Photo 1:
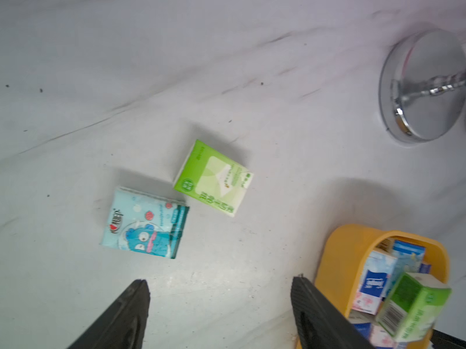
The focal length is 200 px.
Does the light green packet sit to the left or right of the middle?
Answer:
Right.
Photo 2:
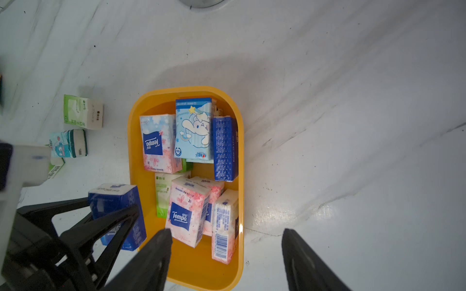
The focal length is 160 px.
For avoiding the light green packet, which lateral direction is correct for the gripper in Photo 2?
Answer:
Right.
